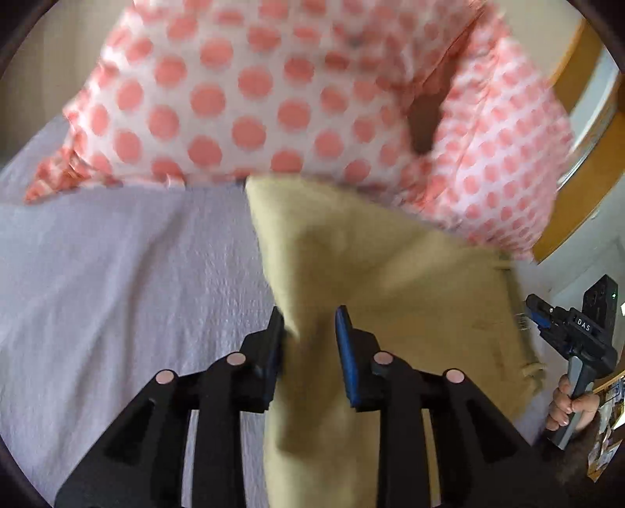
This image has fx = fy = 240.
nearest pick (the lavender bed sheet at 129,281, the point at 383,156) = lavender bed sheet at 129,281
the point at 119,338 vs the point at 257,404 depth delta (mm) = 37
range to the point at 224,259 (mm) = 162
